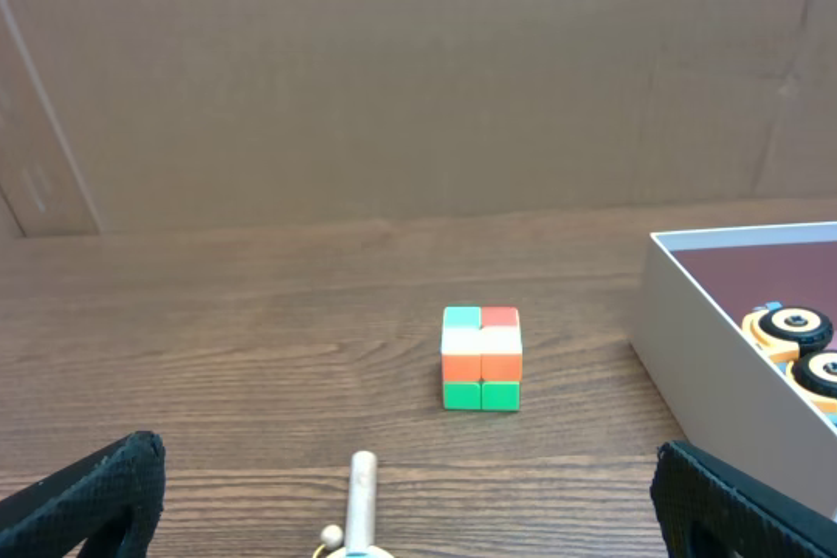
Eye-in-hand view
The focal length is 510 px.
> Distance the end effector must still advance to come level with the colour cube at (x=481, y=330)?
Roughly 20.3 centimeters ahead of the tips.
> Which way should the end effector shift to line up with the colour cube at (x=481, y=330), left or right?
From what I can see, right.
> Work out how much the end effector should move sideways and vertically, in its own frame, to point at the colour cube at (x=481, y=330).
You'd move 4.3 centimeters to the right and 9.8 centimeters down.
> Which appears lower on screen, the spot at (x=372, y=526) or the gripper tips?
In the picture, the spot at (x=372, y=526) appears lower than the gripper tips.
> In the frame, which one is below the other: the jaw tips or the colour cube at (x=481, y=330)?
In the frame, the jaw tips are below the colour cube at (x=481, y=330).
